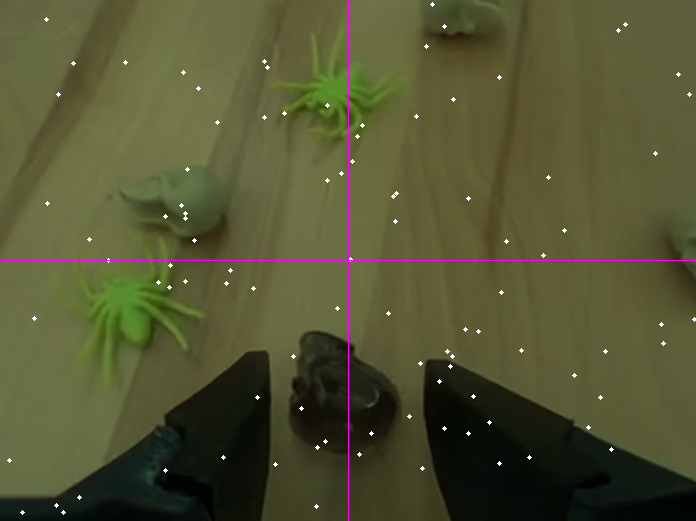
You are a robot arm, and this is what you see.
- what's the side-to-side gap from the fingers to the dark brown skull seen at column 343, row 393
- Right: 0.1 cm
